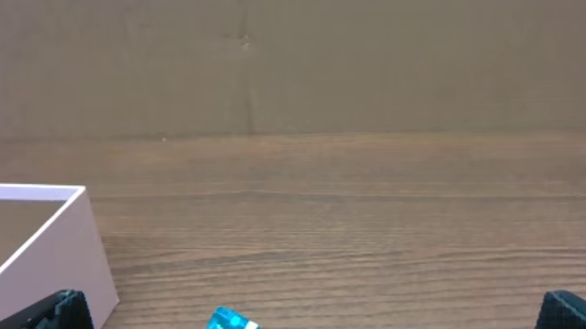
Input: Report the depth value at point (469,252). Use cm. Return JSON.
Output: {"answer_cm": 40.1}
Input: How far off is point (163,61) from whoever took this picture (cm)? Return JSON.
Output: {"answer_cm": 60.9}
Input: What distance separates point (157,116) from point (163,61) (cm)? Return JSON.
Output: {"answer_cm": 8.0}
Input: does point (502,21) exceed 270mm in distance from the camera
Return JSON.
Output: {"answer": true}
